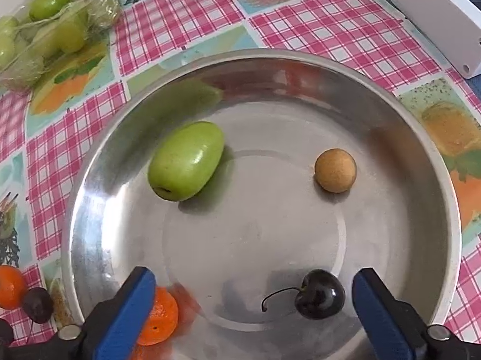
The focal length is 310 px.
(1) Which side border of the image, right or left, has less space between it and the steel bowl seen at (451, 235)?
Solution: Right
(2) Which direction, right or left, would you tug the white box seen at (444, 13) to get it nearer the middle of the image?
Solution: Left
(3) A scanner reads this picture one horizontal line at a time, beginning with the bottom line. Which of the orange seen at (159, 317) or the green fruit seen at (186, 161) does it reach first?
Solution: The orange
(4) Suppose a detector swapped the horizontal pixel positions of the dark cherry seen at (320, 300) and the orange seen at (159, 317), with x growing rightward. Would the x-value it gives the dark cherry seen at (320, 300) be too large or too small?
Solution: Too small
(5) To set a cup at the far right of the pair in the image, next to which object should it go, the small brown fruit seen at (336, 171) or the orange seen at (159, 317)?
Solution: The small brown fruit
